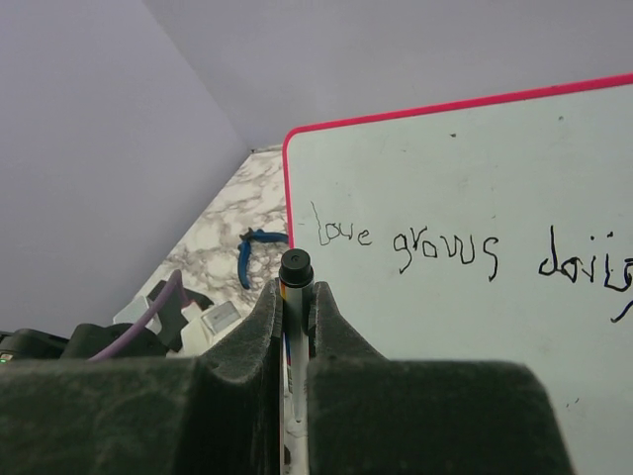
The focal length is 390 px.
- Which is nearer to us in this shot, the marker at 295,268 or the whiteboard at 475,168?
- the marker
- How far does the whiteboard at 475,168 sit from the marker at 295,268 in m?
- approximately 0.223 meters
- How far does pixel 309,286 lie from the point of view of this shot in m?
- approximately 0.117 meters
- I'm checking: pixel 69,251 further than 0.4 meters from the camera?
- yes
- Checking: how far is pixel 142,129 from my camera right now in m?
- approximately 0.841 meters
- What depth does the camera see pixel 477,306 at in m?
- approximately 0.305 meters
- does pixel 222,26 sit closer to the lens than pixel 391,238 does
- no
- How far away from the viewer does pixel 460,309 sit in m?
- approximately 0.314 meters
